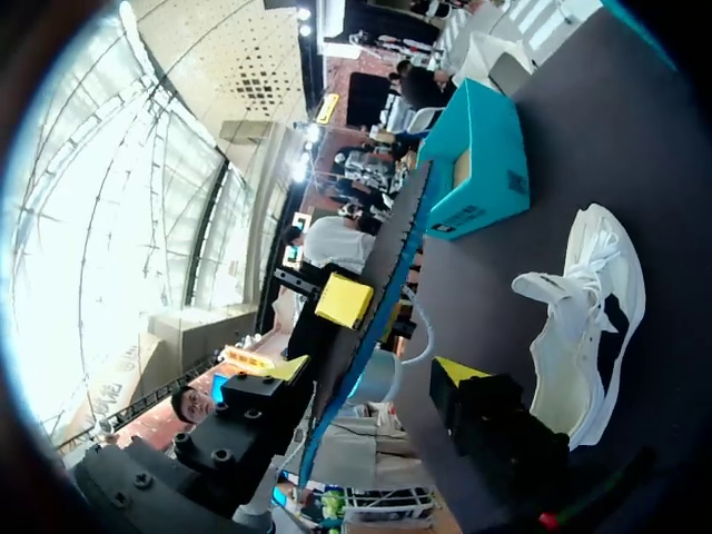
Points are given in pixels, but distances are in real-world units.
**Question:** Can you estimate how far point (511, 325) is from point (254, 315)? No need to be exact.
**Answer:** Just about 7.4 m.

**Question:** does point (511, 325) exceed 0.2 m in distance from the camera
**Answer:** yep

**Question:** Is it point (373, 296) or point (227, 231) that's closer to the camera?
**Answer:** It's point (373, 296).

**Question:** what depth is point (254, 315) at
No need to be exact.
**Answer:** Point (254, 315) sits about 6.5 m away.

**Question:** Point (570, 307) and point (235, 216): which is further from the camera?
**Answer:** Point (235, 216), I'd say.

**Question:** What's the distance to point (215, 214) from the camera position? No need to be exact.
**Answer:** About 5.3 m from the camera.

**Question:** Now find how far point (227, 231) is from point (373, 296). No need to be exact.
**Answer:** ~6.9 m

